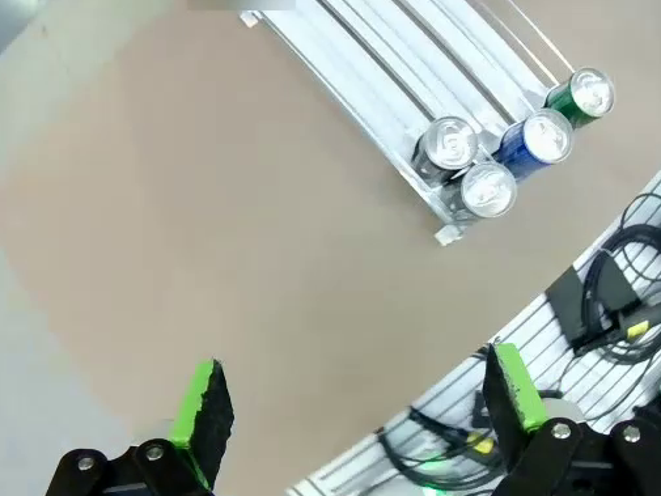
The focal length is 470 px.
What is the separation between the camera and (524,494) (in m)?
0.08

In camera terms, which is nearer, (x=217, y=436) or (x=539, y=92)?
(x=217, y=436)

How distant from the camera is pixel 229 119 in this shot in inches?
21.86

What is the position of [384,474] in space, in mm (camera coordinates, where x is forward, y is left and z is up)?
(697, -87, -362)

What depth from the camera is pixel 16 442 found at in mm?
1246

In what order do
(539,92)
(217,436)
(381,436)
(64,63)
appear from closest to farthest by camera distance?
(217,436) → (539,92) → (381,436) → (64,63)

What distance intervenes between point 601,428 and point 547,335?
0.21m

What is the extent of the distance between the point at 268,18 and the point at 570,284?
1.913 ft

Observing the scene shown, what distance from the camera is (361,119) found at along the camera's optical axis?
1.780 ft

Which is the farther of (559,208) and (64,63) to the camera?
(64,63)

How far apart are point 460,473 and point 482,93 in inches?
22.10

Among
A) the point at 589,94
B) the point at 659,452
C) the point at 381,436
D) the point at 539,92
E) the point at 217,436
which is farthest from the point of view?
the point at 381,436

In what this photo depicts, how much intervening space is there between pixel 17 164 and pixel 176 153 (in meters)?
0.26

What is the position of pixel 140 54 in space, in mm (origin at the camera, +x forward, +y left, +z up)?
(557, 251, 256)

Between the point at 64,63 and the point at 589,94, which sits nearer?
the point at 589,94

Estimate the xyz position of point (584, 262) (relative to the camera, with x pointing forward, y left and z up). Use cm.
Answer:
(67.8, -40.3, -2.5)

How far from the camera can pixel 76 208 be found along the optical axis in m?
0.57

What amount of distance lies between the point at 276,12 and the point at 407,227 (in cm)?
31.4

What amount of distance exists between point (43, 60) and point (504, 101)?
1658mm

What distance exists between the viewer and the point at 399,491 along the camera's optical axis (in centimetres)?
66.7

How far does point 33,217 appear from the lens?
572 millimetres

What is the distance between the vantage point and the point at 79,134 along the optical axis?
1.853 feet

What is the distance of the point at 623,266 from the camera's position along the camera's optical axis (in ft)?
2.23
